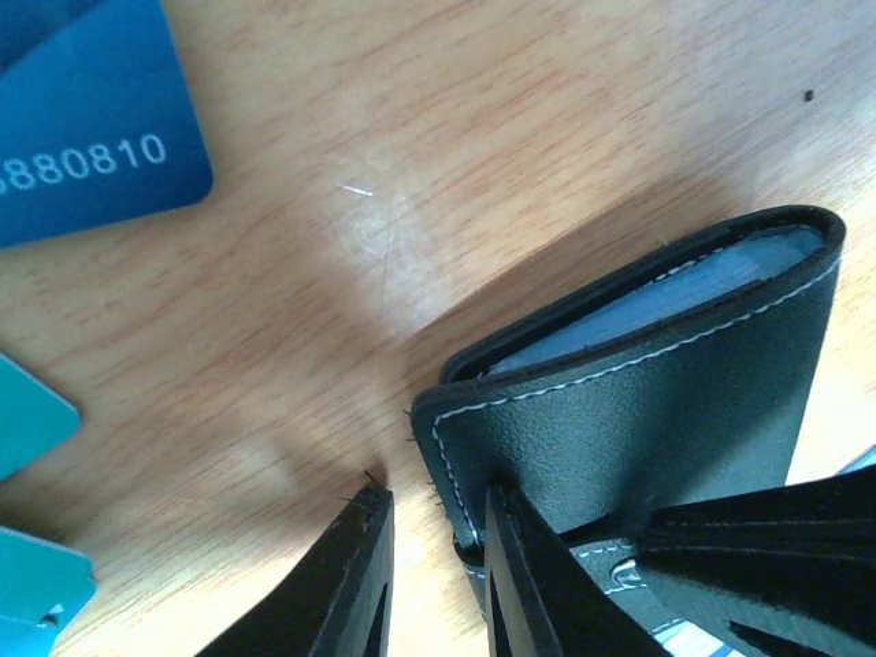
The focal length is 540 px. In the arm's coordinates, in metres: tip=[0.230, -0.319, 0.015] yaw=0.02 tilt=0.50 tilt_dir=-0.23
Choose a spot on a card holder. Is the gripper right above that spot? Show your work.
Card holder: pixel (652, 390)
Where the gripper would land: (437, 514)
Offset right in the image: about 0.033 m
Offset up in the image: about 0.026 m
Image right, in the arm's axes = (cos(yaw), sin(yaw)) = (cos(0.02), sin(0.02)) = (1.000, 0.020)
Image up, in the arm's axes = (-sin(yaw), cos(yaw)) = (-0.020, 1.000)
Move = offset right * image right + offset up * image up = 0.033 * (1.000, 0.020) + 0.026 * (-0.020, 1.000) = (0.032, 0.027) m
Goal = tip + move = (0.230, -0.319) + (0.032, 0.027) = (0.262, -0.292) m
Distance to move = sqrt(0.032^2 + 0.027^2) = 0.042 m
Lined up (within 0.02 m)? 0.042 >= 0.02, so no
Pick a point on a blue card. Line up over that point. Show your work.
Blue card: pixel (101, 143)
Where the gripper would land: (437, 514)
Offset right in the image: about -0.033 m
Offset up in the image: about 0.069 m
Image right, in the arm's axes = (cos(yaw), sin(yaw)) = (cos(0.02), sin(0.02)) = (1.000, 0.020)
Image up, in the arm's axes = (-sin(yaw), cos(yaw)) = (-0.020, 1.000)
Move = offset right * image right + offset up * image up = -0.033 * (1.000, 0.020) + 0.069 * (-0.020, 1.000) = (-0.034, 0.068) m
Goal = tip + move = (0.230, -0.319) + (-0.034, 0.068) = (0.196, -0.251) m
Distance to move = sqrt((-0.034)^2 + 0.068^2) = 0.076 m
Already lined up (within 0.02 m)? 0.076 >= 0.02, so no
